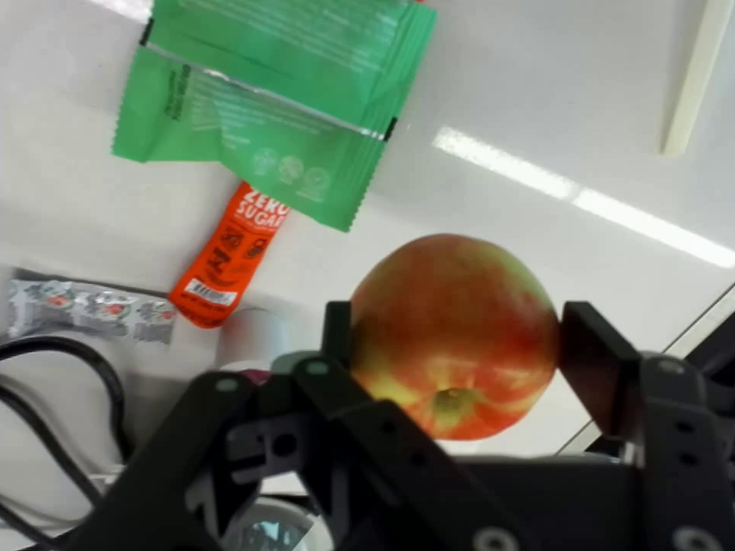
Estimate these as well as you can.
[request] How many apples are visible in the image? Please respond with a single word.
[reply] One
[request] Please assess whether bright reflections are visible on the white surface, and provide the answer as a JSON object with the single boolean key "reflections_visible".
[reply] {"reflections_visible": true}
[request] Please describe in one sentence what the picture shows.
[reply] A black robotic gripper holds a red and yellow apple above a white surface on which a green packet, an orange packet labelled "Zero Sugar", a silver wrapper and several other items are lying.
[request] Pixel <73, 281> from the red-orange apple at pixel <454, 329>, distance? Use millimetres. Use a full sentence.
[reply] The segment joining pixel <73, 281> and the red-orange apple at pixel <454, 329> has a length of 201 mm.
